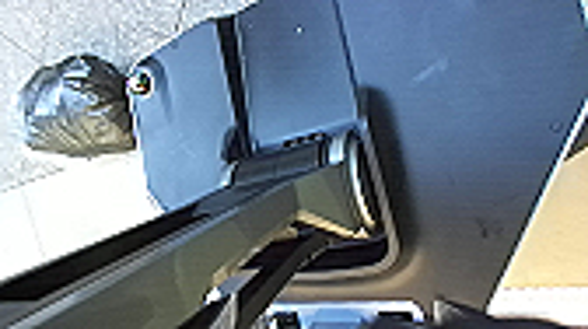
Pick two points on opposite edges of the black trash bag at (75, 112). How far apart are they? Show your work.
True size ~ 22.0 cm
Opposite edges: (66, 61), (83, 154)
Size in pixels = sqrt((83 - 66)**2 + (154 - 61)**2) = 95 px
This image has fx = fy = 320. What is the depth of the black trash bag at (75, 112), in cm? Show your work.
Depth = focal length * true size / size in pixels = 320 * 22.0 / 95 = 74.1 cm
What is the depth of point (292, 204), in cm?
25.0
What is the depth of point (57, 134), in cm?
75.6
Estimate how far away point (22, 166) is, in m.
1.247
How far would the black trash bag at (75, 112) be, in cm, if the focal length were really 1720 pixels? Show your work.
Depth = focal length * true size / size in pixels = 1720 * 22.0 / 95 = 398.3 cm
